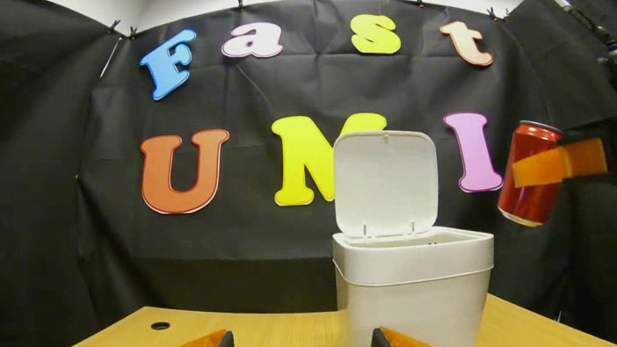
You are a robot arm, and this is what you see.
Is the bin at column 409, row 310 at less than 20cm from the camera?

no

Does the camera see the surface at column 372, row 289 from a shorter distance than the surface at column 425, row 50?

yes

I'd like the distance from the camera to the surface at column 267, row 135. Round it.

The camera is separated from the surface at column 267, row 135 by 83cm.

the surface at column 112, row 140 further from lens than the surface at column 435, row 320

yes

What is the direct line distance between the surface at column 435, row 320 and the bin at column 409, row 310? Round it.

The estimated distance from the bin at column 409, row 310 to the surface at column 435, row 320 is 4cm.

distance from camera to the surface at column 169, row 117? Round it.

Looking through the camera, the surface at column 169, row 117 is about 83cm away.

